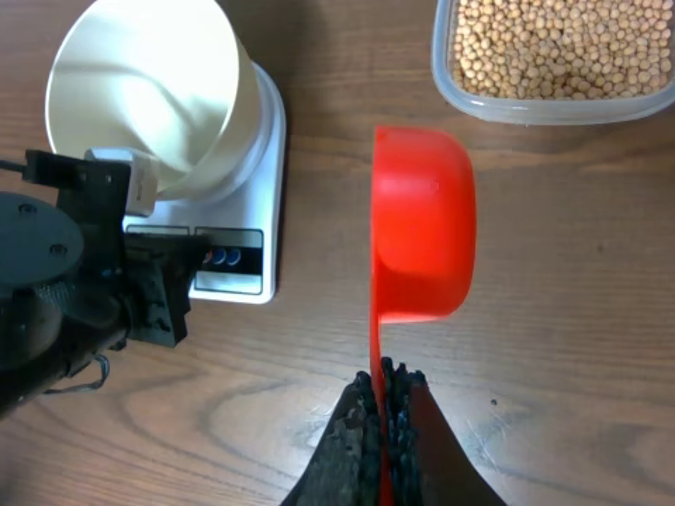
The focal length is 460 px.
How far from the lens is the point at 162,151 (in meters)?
0.409

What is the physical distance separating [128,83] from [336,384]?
313mm

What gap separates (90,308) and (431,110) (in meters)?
0.282

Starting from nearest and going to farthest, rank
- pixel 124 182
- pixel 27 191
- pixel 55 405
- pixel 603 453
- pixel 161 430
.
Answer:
pixel 124 182
pixel 603 453
pixel 161 430
pixel 55 405
pixel 27 191

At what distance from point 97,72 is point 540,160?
1.195 ft

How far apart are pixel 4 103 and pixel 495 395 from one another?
593mm

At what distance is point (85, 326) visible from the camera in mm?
274

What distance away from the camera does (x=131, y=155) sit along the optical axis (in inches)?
11.63

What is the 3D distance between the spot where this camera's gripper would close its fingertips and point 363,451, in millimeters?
26

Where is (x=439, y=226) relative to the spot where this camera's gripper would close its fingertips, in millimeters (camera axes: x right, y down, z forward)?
(15, -40, 4)

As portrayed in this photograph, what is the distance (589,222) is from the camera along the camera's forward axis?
323 mm

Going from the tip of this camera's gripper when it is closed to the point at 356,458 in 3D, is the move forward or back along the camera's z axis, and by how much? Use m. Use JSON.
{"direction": "back", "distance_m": 0.028}

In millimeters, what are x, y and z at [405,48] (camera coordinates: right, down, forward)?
(58, -173, 380)

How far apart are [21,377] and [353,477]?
0.791 ft

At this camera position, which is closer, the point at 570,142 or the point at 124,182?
the point at 124,182

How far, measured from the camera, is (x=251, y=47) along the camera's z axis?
431mm

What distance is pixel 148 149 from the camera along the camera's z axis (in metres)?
0.410

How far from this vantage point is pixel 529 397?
327mm

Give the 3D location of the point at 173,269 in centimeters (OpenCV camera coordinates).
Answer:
(-10.6, 1.1, 30.7)

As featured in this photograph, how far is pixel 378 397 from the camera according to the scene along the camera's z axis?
8.9 centimetres

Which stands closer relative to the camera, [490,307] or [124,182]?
[124,182]

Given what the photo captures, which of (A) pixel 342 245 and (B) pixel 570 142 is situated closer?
(B) pixel 570 142

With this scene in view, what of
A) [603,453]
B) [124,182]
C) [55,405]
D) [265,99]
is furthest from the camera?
[55,405]

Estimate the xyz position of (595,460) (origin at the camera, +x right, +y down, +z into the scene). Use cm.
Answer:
(18.4, 14.8, 30.9)

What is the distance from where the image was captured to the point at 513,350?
334 millimetres

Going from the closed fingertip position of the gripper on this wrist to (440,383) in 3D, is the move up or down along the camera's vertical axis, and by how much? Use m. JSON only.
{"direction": "down", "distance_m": 0.067}

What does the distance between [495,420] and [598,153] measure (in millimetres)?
214
